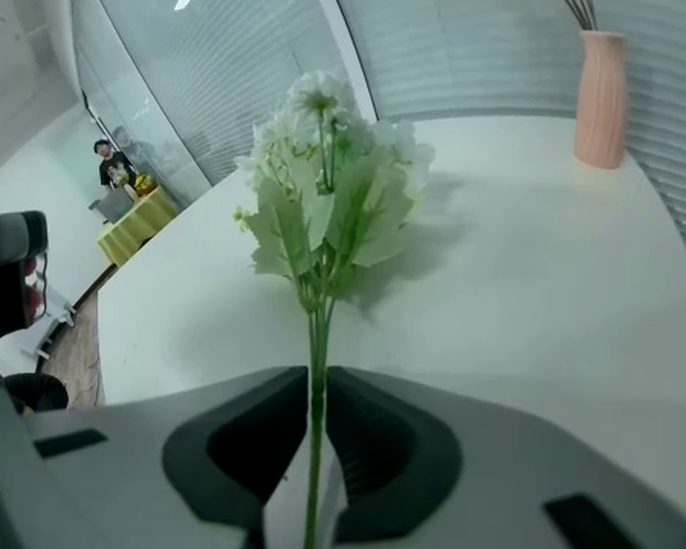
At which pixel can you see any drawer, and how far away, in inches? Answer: can't see any drawer
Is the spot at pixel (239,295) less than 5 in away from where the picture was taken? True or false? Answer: false
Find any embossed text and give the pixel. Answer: no embossed text in this image
